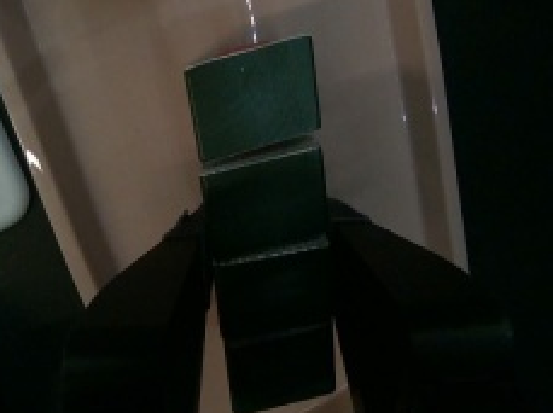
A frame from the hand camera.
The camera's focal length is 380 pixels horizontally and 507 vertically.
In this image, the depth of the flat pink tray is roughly 5 inches.
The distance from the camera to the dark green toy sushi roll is 4 inches.
